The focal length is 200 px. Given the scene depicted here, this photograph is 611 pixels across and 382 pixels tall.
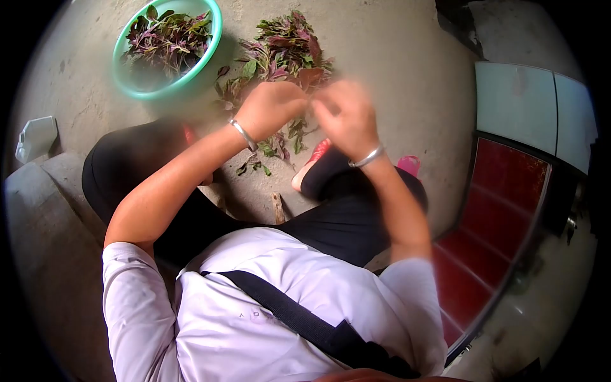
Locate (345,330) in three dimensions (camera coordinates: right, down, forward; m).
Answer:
(0.039, 0.134, 0.146)

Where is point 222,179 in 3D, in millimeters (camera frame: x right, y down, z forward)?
(-278, -33, 623)

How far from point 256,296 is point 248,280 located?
2.6 centimetres

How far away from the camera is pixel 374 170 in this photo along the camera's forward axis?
0.250 m

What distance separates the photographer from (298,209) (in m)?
0.760

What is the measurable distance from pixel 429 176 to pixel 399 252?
916 millimetres

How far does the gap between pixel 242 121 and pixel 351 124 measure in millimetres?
132

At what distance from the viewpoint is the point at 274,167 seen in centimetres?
67.1

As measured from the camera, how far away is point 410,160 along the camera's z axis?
0.824 m

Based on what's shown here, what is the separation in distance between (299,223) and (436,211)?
1124mm

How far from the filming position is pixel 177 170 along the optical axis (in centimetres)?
18.1

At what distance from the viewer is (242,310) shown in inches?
5.66

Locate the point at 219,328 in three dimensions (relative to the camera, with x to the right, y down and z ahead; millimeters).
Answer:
(-72, 117, 122)

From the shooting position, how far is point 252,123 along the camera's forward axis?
21.1 cm

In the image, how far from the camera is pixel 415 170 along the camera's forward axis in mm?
866

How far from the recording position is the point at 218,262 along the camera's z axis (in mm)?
248

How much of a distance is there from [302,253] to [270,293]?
8.5 cm
